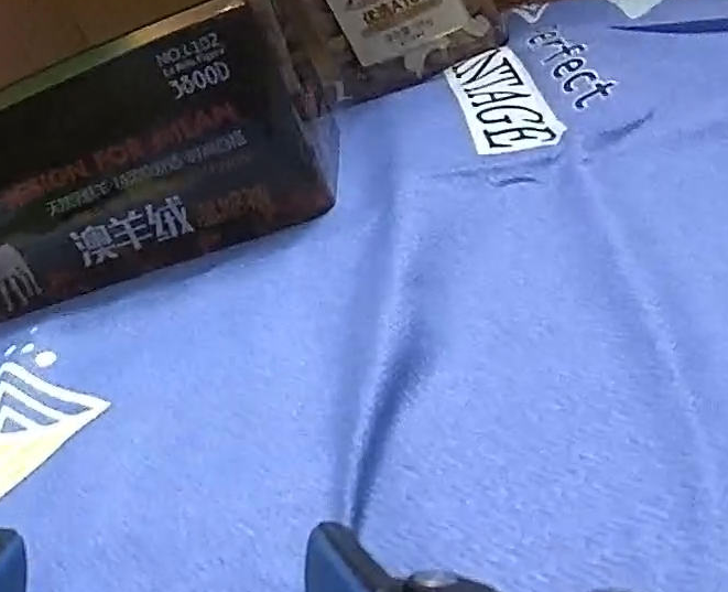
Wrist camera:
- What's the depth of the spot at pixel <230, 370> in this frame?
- 229 mm.
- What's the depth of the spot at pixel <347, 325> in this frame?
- 224 mm.
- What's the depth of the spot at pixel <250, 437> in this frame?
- 200 mm.
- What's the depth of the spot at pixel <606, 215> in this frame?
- 227 mm.
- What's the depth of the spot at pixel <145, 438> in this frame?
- 216 mm.
